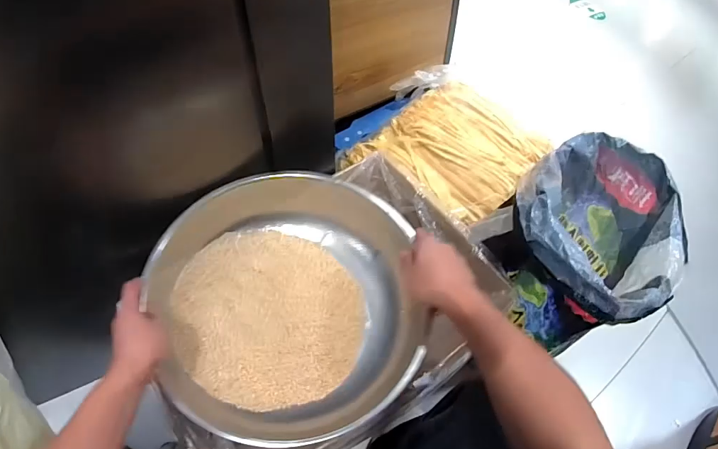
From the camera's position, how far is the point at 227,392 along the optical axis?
52.5 centimetres

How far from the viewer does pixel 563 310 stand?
540 mm

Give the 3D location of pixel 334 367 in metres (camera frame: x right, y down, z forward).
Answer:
(-0.029, 0.191, 0.561)

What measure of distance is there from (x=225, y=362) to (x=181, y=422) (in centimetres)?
10.8

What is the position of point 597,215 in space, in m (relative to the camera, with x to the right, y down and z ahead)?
(0.410, -0.013, 0.658)

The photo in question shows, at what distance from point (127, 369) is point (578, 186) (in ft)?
2.22

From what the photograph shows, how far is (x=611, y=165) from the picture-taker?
58.4 cm

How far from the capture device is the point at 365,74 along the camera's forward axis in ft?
3.56

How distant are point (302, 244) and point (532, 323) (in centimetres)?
37.5

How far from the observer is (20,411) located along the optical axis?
358mm

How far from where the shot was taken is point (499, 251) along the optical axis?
0.67 m

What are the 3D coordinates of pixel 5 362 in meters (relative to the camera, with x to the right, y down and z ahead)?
(-0.393, 0.165, 0.354)

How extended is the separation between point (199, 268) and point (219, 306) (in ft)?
0.22

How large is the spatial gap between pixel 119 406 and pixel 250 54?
41.4cm

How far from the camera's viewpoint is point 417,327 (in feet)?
1.74

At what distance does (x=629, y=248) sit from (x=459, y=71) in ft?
2.44

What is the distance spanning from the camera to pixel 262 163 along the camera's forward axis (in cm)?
61.7

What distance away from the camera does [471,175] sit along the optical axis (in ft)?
3.11
